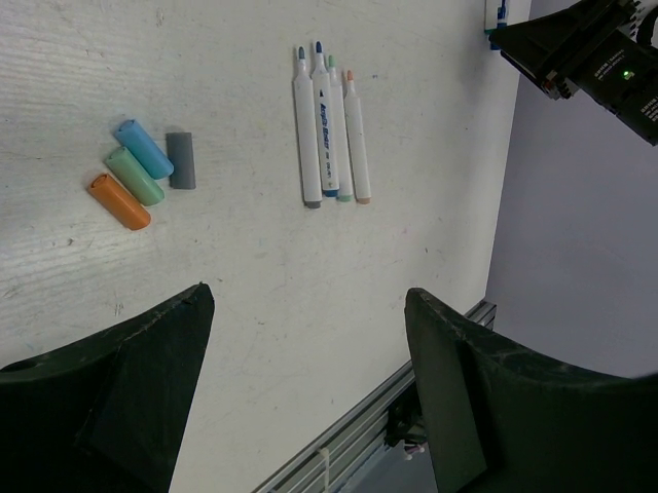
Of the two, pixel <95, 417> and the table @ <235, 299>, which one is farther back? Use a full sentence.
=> Out of pixel <95, 417> and the table @ <235, 299>, the one further from the camera is the table @ <235, 299>.
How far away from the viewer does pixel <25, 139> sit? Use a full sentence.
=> The picture puts pixel <25, 139> at a depth of 168 mm.
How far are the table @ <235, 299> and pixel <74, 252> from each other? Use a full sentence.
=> In the real scene, the table @ <235, 299> and pixel <74, 252> are separated by 111 mm, point to point.
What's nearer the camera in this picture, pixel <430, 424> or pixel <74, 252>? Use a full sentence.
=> Between pixel <430, 424> and pixel <74, 252>, the one more in the foreground is pixel <430, 424>.
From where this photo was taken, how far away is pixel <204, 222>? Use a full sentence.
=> In this image, the depth of pixel <204, 222> is roughly 246 mm.
